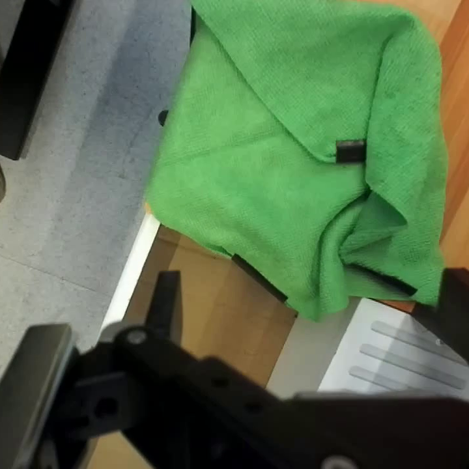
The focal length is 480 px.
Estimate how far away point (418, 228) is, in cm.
28.9
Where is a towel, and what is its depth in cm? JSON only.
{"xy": [311, 72], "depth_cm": 28.9}
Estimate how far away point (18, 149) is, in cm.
80.0
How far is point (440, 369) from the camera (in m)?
0.337
